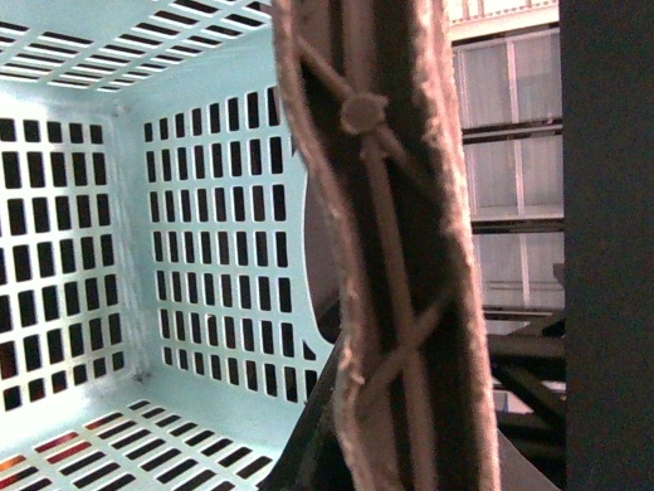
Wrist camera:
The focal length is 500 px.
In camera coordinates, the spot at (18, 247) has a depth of 29.5 cm.
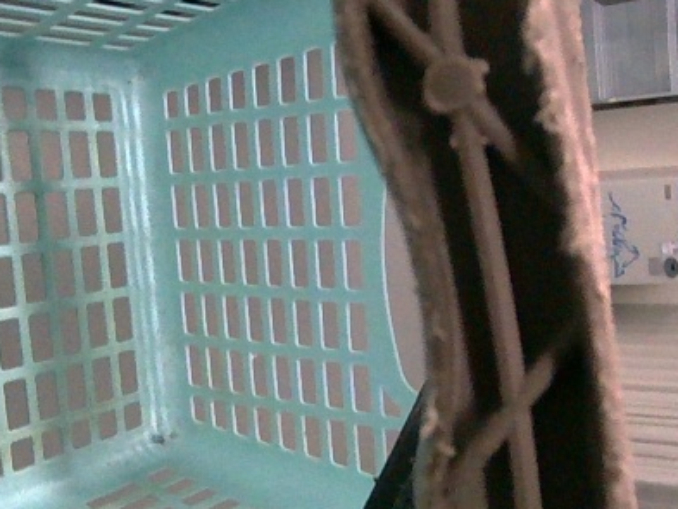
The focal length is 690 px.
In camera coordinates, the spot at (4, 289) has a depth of 31.9 cm.
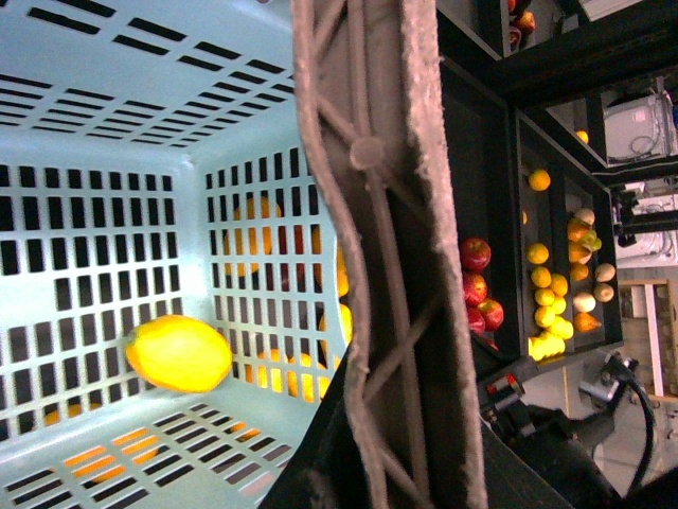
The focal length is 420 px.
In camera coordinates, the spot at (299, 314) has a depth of 31.0 cm.
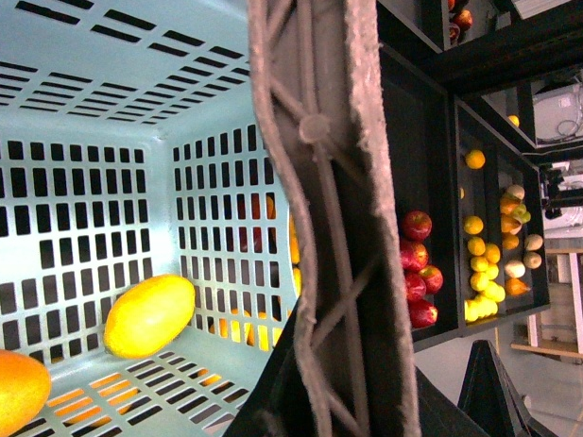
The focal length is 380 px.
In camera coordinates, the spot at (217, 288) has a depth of 32.7 cm.
